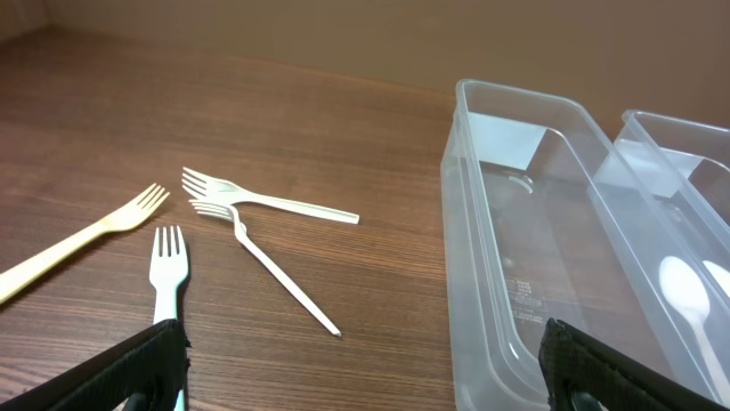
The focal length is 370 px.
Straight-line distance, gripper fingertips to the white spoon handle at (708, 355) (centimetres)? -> Approx. 24.7 cm
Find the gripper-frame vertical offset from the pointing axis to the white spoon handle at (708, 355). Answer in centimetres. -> 10.4 cm down
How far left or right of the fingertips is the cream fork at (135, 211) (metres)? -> 0.193 m to the left
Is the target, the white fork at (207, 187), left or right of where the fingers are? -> Left
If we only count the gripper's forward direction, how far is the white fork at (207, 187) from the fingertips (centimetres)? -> Approx. 24.7 cm
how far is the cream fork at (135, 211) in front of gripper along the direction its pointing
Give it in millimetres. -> Approx. 204 mm
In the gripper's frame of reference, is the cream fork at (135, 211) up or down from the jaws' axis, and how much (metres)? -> 0.067 m down
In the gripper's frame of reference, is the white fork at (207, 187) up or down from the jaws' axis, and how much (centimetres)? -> 6.4 cm down
